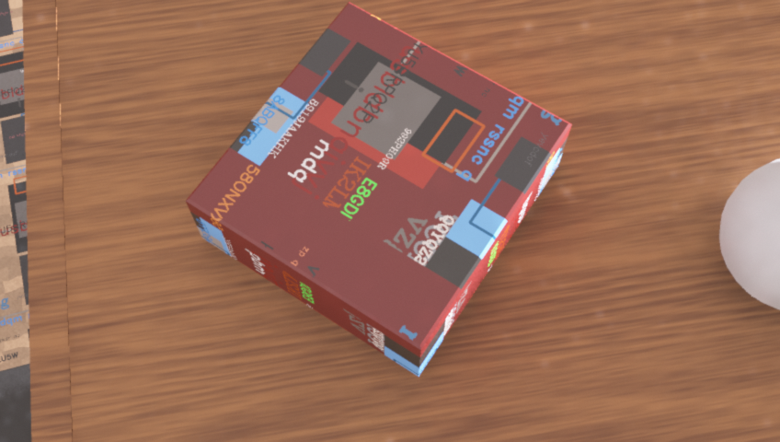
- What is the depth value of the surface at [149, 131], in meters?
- 0.306 m
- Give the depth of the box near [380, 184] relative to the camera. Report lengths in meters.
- 0.267 m
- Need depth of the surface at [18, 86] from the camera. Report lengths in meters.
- 1.900 m
